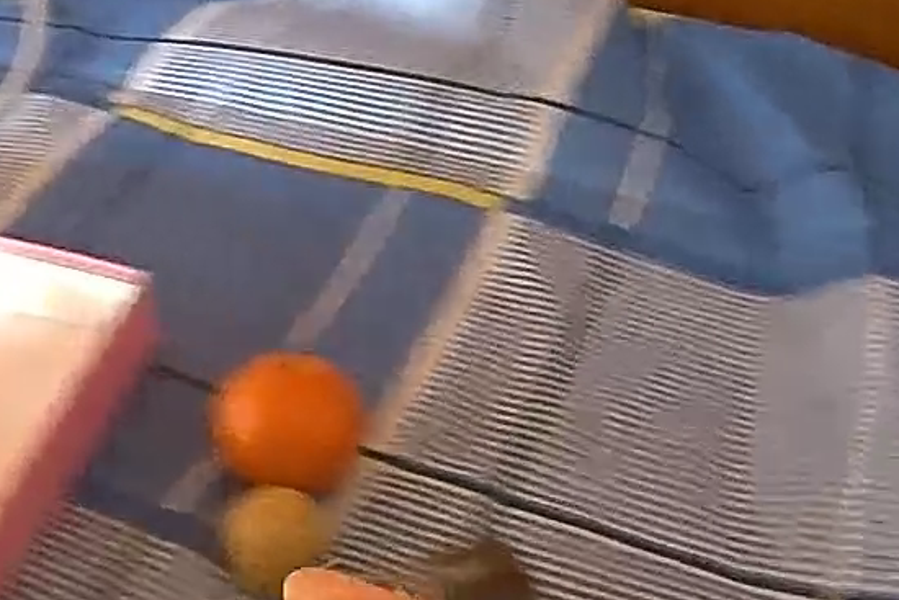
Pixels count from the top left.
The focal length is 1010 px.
open gripper how much for the orange fruit @ x=288, y=422? Reply in plain English.
The span of the orange fruit @ x=288, y=422 from edge to edge is 3.9 centimeters.
Tell me how far into the scene the orange fruit @ x=288, y=422 sits, measured from the camera. Reply in plain English.
The orange fruit @ x=288, y=422 lies at roughly 25.2 centimeters from the camera.
